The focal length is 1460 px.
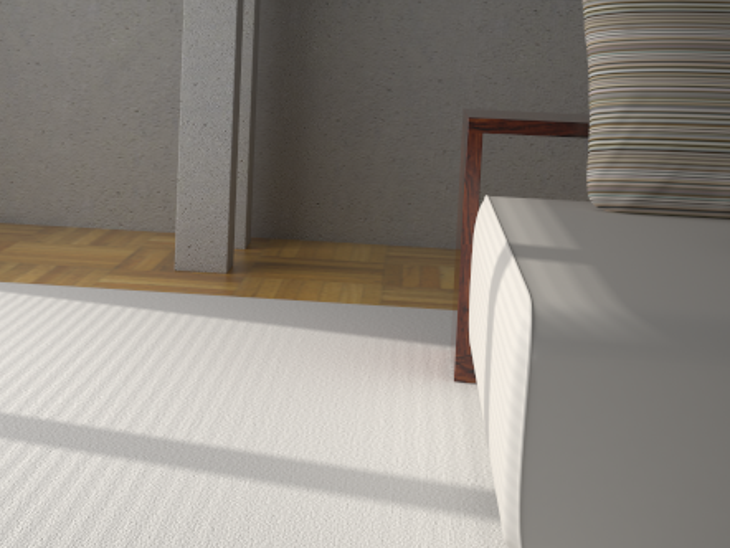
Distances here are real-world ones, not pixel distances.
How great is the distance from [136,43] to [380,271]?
1.56m

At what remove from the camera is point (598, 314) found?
2393 mm

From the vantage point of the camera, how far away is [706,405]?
7.77ft

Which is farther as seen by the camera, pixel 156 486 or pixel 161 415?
pixel 161 415

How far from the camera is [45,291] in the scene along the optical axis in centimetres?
493

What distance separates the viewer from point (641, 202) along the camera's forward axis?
141 inches

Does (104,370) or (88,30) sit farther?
(88,30)

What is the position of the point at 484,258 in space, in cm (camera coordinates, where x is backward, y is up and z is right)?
(-334, 4, 27)

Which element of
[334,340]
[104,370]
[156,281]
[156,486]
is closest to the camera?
[156,486]

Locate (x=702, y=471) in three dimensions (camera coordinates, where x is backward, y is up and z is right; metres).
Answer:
(-2.39, -0.31, 0.53)

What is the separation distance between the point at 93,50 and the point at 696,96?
3.37 metres

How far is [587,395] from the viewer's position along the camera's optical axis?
7.79ft

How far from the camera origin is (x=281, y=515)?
113 inches

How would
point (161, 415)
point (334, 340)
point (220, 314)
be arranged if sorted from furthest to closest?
point (220, 314)
point (334, 340)
point (161, 415)

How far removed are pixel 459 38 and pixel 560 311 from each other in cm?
397

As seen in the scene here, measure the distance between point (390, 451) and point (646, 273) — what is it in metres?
0.85

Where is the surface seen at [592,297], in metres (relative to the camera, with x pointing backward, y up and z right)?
(-2.46, -0.04, 0.37)

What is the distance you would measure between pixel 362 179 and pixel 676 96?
9.25 feet

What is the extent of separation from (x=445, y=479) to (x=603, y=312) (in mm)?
881

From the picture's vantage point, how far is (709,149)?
3573 millimetres

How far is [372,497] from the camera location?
3.01 m

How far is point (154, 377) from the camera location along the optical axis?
152 inches

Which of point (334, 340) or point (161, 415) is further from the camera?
point (334, 340)
